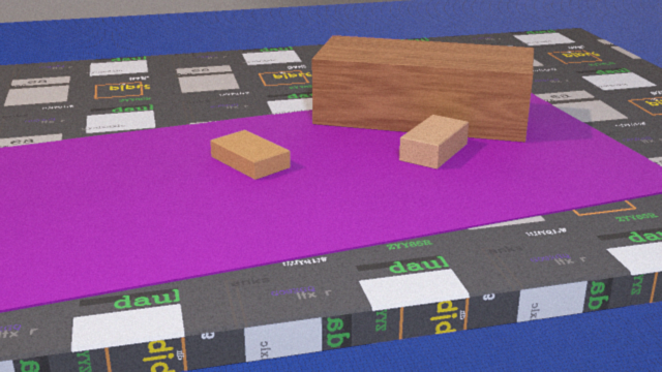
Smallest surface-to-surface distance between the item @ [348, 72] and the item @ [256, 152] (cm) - 7.8 centimetres
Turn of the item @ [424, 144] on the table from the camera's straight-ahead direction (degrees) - 31 deg
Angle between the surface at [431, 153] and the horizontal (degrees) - 90 deg
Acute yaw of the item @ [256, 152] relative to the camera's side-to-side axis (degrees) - 48 deg
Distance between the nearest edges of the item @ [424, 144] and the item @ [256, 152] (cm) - 9.2 centimetres
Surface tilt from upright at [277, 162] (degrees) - 0 deg
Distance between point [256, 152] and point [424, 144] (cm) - 13.7 centimetres
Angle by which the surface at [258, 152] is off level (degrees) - 0 deg
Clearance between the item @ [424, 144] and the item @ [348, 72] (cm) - 0.5 centimetres
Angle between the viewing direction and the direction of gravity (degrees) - 65 deg
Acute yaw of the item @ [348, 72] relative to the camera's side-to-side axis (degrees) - 13 deg
